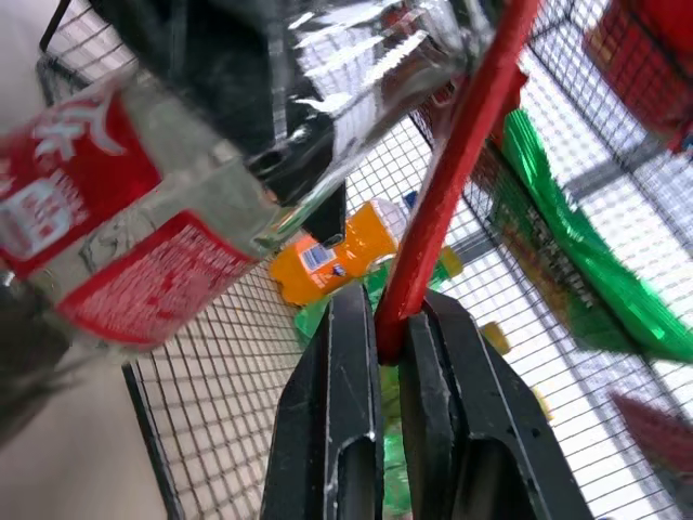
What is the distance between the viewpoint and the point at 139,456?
0.175m

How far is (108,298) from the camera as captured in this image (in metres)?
0.092

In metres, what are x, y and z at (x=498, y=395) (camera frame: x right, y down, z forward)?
(0.023, 0.021, 0.064)

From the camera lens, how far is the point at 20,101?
0.224 meters

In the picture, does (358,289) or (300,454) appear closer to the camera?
(300,454)

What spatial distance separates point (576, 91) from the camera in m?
0.436

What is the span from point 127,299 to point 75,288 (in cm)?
1.0

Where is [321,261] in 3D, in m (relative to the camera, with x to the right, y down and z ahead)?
(-0.022, 0.003, 0.410)

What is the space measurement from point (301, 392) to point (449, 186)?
4.3 cm

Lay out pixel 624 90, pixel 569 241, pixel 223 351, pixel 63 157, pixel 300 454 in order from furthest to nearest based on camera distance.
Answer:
pixel 624 90 → pixel 223 351 → pixel 569 241 → pixel 63 157 → pixel 300 454

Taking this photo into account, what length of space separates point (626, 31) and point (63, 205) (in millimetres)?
392

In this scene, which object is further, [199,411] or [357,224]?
[357,224]

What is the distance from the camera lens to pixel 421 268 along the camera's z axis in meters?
0.078

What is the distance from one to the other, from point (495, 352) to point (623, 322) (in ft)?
0.609

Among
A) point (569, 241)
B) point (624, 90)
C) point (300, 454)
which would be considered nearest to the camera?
point (300, 454)

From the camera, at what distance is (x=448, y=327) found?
0.249ft

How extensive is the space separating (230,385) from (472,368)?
0.225 metres

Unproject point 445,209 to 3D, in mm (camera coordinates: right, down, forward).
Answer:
(18, -9, 77)

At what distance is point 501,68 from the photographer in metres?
0.074

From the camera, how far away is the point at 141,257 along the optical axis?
0.089m

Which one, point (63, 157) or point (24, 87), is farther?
point (24, 87)

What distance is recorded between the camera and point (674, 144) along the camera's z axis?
35.9 centimetres

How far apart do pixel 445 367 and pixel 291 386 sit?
2.5 centimetres
